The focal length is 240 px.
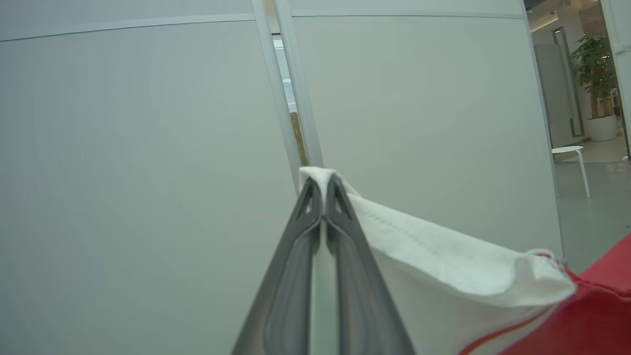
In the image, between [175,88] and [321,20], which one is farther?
[321,20]

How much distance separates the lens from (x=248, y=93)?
23.55 inches

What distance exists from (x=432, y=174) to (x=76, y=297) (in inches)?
37.78

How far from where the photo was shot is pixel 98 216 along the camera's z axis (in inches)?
19.14

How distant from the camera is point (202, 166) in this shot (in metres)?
0.56

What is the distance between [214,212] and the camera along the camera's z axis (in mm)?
559

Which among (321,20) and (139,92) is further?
(321,20)

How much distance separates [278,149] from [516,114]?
0.96 meters

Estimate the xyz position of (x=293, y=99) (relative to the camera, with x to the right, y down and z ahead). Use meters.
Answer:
(-0.061, -0.185, 0.638)

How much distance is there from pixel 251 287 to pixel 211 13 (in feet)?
2.23

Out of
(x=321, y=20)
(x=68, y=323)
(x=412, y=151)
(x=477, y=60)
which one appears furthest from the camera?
(x=477, y=60)

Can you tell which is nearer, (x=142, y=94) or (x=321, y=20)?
(x=142, y=94)

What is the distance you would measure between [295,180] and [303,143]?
3.99 inches

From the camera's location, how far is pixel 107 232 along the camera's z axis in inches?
19.29

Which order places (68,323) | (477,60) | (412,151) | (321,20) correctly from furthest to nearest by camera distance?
(477,60)
(412,151)
(321,20)
(68,323)

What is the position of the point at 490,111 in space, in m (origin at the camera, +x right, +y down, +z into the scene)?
(0.649, -0.216, 0.878)

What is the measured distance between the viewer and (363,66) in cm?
71.6

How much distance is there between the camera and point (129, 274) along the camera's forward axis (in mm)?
498

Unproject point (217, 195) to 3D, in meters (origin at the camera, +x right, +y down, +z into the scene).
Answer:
(-0.235, 0.063, 0.563)

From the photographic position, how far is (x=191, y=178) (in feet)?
1.79

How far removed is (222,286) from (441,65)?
37.39 inches

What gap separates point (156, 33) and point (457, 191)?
3.166 feet

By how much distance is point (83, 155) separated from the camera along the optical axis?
0.48 metres
